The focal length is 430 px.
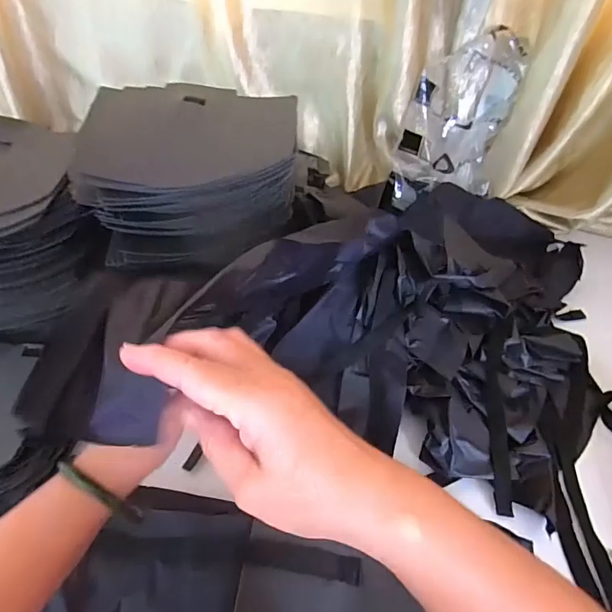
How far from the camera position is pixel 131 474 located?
0.304 m

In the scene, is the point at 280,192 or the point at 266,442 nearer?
the point at 266,442

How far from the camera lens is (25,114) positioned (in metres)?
0.902

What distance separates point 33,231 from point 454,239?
1.817 feet

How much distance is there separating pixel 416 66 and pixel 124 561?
0.834 meters

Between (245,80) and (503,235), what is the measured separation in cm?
60.2

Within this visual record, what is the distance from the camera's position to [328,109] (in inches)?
34.16

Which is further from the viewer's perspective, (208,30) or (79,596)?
(208,30)

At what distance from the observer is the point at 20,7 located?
80.7 centimetres

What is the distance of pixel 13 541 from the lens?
0.264 m

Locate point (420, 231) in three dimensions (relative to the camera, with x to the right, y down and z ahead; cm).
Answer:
(19.5, -12.6, 72.5)

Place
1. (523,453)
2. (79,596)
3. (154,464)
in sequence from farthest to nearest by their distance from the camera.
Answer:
(523,453) > (79,596) > (154,464)

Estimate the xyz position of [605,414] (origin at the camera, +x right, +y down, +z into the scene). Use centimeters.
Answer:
(42.6, 15.4, 60.8)

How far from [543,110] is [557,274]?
29.1 cm

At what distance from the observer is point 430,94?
773 millimetres

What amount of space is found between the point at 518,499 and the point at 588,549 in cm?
8.7

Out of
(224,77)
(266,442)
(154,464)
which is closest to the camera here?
(266,442)

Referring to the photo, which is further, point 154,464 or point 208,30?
point 208,30

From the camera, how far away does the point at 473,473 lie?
524mm

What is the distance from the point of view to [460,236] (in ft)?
2.079

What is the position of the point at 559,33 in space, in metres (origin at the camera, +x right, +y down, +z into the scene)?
(0.395, -0.426, 0.668)

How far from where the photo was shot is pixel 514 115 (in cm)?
76.2

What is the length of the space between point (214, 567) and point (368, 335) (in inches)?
12.96
